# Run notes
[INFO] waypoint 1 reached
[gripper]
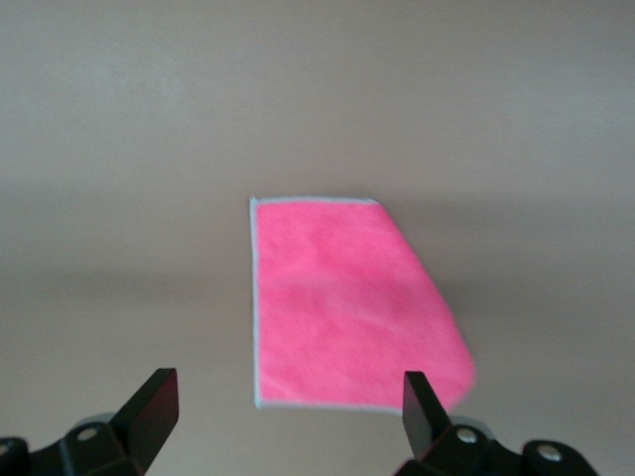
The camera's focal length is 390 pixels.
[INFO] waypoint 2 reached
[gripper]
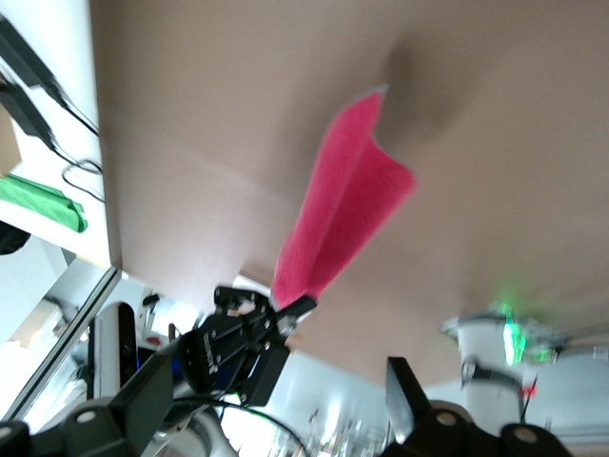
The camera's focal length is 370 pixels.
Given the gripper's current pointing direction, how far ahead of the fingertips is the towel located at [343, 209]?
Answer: Roughly 30.7 centimetres.
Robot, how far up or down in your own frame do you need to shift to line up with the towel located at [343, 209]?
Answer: Shift 5.0 centimetres up to line up.
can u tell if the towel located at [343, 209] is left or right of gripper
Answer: That's right.
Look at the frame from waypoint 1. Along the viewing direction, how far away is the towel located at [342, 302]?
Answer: 39.2 centimetres from the camera.
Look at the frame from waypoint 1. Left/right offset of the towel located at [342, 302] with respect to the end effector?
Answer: 3.6 centimetres to the right or so.
